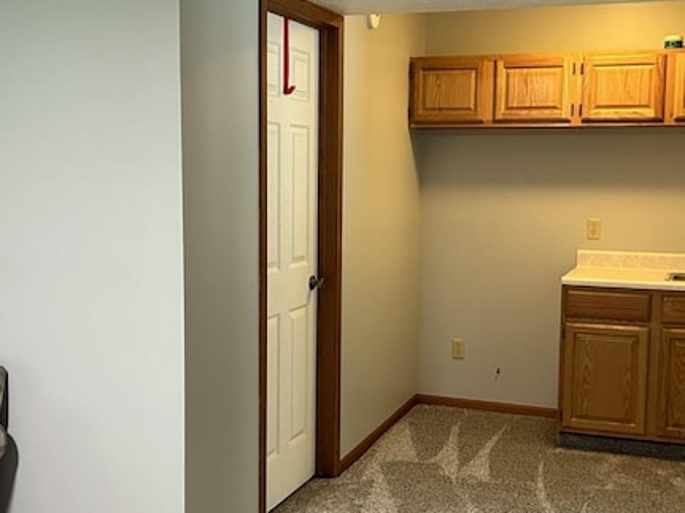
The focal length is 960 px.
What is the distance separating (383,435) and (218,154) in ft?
7.54

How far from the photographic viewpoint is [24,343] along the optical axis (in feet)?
10.2

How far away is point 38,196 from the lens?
120 inches

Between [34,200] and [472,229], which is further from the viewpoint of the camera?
[472,229]

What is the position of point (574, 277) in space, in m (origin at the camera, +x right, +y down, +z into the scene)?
(1.15, 0.10, 4.75)

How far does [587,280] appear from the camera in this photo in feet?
15.2

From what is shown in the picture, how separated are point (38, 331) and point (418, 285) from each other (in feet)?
9.31

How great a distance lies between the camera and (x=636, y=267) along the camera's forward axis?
511 cm

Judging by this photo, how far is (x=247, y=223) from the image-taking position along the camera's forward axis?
10.9 ft

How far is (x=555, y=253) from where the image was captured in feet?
17.3

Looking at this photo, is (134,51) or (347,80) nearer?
(134,51)

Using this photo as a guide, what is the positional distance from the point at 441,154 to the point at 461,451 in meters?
1.73

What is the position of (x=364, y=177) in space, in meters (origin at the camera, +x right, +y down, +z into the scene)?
(0.10, -0.37, 4.53)

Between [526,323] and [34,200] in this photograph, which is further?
[526,323]

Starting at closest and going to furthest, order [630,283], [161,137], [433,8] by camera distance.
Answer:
1. [161,137]
2. [433,8]
3. [630,283]

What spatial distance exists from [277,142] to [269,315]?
26.6 inches

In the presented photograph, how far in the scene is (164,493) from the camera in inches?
118

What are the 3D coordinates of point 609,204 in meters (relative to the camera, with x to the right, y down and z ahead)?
(1.44, -0.28, 5.16)

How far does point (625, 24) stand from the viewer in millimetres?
5003

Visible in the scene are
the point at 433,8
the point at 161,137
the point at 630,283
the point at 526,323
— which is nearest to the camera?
the point at 161,137

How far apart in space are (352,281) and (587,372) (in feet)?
4.16

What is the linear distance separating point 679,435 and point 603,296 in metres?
0.76

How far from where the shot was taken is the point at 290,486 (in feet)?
13.1
